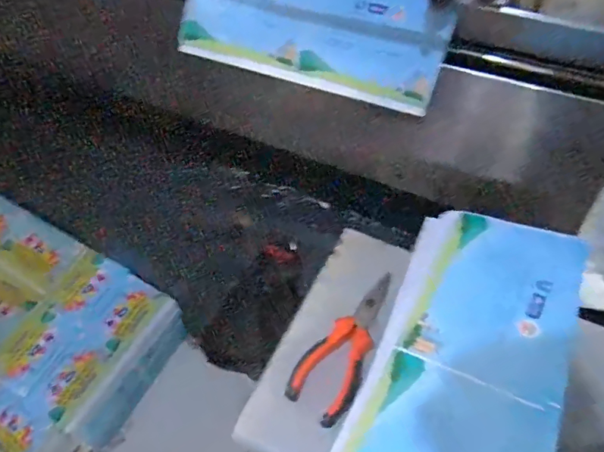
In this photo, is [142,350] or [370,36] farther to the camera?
[142,350]

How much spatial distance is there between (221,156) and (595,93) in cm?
49.7

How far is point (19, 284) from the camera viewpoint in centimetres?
97.8

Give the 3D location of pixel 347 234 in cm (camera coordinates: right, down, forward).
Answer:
(4.9, 0.8, 52.6)

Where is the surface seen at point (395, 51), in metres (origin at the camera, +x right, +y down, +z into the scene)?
(0.097, -0.184, 0.492)

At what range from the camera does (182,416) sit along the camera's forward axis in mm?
1008

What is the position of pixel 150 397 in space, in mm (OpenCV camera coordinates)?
(-338, 377, 1023)

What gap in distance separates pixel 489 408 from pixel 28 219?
3.338 ft

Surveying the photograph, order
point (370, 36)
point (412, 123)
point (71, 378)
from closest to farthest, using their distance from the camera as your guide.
point (370, 36), point (412, 123), point (71, 378)

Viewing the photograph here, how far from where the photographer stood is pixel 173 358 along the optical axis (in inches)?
40.59

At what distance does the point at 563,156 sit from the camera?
1.575ft

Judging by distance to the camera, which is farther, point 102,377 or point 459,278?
point 102,377

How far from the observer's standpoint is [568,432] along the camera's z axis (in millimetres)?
421

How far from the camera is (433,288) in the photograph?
0.411 metres

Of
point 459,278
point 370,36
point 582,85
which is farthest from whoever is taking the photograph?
point 370,36

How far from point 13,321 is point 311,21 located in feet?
2.892

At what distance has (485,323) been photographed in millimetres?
378

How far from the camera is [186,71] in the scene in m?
0.697

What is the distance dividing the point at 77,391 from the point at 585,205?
924mm

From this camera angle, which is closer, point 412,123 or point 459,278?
point 459,278

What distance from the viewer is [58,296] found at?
0.985 meters

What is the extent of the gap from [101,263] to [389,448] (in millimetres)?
857

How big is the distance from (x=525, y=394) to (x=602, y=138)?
0.861 feet
